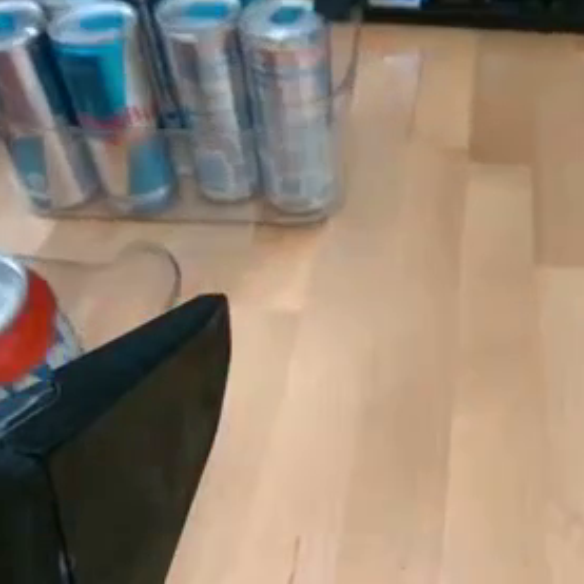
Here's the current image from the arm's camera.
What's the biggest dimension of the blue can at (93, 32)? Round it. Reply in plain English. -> Somewhere around 5 inches.
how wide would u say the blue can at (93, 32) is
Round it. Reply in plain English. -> About 2 inches.
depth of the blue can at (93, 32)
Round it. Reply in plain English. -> About 15 inches from the camera.
